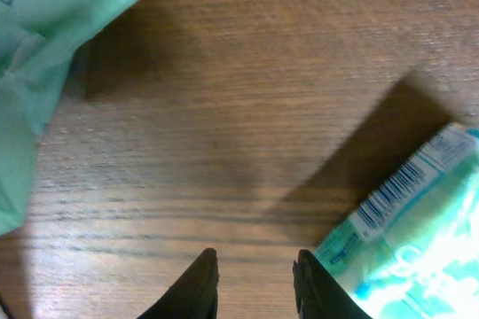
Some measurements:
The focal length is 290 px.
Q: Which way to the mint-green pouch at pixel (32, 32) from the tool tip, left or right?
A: left
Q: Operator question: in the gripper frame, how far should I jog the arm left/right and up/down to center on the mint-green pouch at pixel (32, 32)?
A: left 5.6 cm; up 7.0 cm
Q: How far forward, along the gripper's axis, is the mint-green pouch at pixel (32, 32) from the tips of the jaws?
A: 0.6 cm
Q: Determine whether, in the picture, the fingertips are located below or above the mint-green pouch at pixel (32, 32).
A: below
